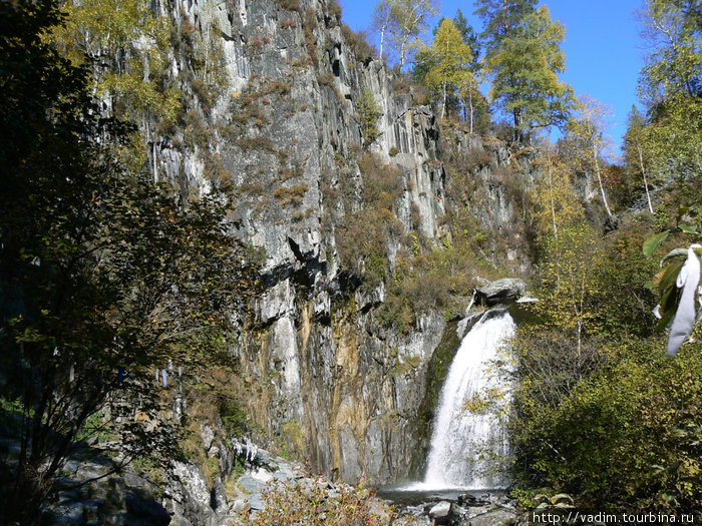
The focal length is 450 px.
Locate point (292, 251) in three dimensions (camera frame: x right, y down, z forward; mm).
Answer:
(-2269, -427, 17422)

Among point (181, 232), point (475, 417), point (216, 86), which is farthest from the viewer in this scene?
point (216, 86)

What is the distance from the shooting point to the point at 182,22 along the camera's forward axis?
19953mm

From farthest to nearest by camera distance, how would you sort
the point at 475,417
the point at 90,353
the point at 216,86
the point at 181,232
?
the point at 216,86 > the point at 475,417 > the point at 181,232 > the point at 90,353

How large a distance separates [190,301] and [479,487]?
45.7 ft

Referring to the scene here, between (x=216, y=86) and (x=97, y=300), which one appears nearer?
(x=97, y=300)

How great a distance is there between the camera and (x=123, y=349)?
4480 millimetres

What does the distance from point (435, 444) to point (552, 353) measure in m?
7.49

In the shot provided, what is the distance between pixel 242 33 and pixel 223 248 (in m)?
20.2

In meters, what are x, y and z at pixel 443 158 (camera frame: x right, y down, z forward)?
(6.17, -6.94, 29.95)

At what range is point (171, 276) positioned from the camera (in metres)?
5.28

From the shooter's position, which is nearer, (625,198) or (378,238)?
(378,238)

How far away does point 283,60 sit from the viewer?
2216 cm

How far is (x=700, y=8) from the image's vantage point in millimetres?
12523

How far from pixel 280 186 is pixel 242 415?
960 cm

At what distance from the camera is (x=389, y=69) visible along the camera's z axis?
29312 mm

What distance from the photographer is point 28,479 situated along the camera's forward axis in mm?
4367

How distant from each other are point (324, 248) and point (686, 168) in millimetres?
14381

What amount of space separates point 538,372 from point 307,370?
8.43 meters

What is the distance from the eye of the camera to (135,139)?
1388 centimetres

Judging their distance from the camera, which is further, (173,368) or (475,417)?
(475,417)

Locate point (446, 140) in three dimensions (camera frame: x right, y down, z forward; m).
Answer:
(6.57, -8.39, 30.91)

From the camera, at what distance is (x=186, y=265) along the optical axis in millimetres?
5340
